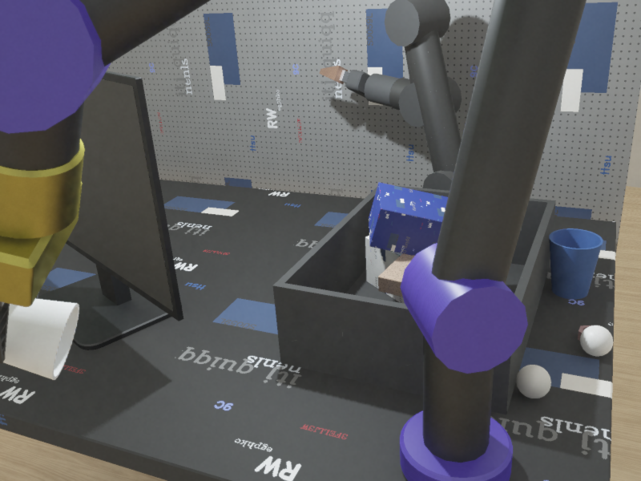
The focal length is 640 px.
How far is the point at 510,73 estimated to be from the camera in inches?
19.23

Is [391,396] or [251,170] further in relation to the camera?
[251,170]

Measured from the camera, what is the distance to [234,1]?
1411 millimetres

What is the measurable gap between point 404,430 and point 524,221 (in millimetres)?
498

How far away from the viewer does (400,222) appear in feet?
2.872

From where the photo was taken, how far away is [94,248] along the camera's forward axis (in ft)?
3.227

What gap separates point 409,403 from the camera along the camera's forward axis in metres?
0.773

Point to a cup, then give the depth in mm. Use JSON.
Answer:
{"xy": [573, 261], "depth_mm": 938}

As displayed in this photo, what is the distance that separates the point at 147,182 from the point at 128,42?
1.306 feet

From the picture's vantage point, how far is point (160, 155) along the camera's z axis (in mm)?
1670

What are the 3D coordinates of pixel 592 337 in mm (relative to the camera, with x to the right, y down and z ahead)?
(351, 125, 820)

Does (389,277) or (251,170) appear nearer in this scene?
(389,277)

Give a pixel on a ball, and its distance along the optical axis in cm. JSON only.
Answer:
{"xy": [534, 381], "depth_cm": 74.7}

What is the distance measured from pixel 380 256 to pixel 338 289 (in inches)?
3.29

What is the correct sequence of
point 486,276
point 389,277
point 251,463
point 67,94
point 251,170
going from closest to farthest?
point 67,94 < point 486,276 < point 251,463 < point 389,277 < point 251,170

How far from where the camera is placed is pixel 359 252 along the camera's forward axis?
1060 mm

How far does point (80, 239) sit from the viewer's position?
101.9 centimetres

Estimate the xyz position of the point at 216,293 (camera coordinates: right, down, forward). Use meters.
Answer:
(-0.173, 0.087, 1.059)

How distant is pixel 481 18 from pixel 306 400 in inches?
32.58
